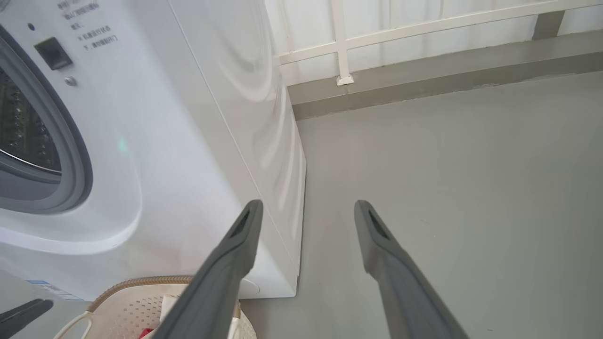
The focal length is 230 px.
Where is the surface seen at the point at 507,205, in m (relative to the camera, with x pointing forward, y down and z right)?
(0.495, 0.031, 0.454)

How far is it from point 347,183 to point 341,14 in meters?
0.680

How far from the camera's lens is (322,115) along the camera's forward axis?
101.1 cm

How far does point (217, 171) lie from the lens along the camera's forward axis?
0.230m

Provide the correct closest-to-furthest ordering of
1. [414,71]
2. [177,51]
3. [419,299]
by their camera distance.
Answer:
[419,299] → [177,51] → [414,71]

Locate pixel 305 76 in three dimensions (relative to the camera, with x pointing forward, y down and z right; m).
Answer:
(1.107, -0.554, 0.020)

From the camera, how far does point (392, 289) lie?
0.068 metres

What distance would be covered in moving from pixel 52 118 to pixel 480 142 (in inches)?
35.13

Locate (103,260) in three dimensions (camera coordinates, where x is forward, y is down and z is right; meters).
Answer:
(0.368, 0.113, -0.320)

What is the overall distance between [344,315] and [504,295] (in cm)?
27.2

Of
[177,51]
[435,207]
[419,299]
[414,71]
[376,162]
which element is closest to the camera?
[419,299]

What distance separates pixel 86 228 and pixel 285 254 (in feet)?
1.015

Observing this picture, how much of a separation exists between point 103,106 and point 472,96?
3.583ft

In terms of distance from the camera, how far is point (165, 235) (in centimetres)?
30.9

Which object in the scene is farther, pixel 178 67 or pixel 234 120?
pixel 234 120

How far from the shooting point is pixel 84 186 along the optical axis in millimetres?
282

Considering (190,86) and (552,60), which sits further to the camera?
(552,60)

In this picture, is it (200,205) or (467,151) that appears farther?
(467,151)

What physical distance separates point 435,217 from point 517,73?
79.0 centimetres

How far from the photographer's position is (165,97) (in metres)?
0.179

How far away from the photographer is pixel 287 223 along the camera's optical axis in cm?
43.5

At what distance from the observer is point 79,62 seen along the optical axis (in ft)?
0.582

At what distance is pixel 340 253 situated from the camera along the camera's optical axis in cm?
51.1
